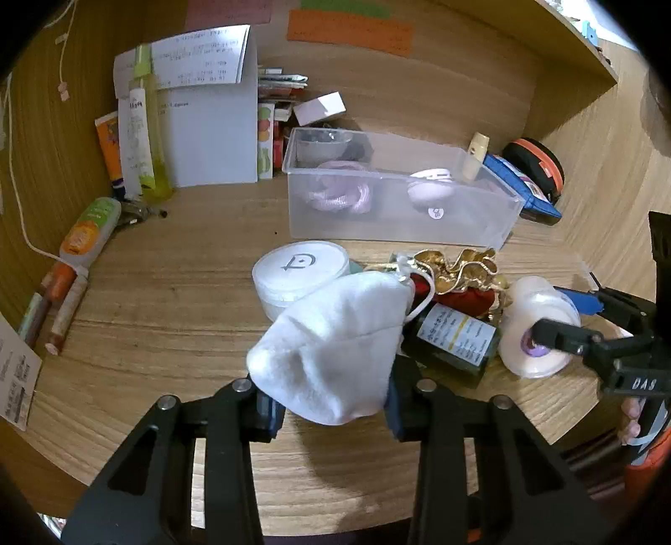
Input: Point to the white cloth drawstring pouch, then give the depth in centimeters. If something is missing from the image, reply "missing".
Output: (331, 340), 8.2 centimeters
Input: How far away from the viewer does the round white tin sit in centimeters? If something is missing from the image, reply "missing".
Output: 15.8 centimeters
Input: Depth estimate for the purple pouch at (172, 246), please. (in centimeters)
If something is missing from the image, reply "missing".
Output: missing
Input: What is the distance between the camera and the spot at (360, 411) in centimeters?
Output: 7.9 centimeters
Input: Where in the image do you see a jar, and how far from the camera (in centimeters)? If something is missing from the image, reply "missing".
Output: (517, 343), 13.2 centimeters
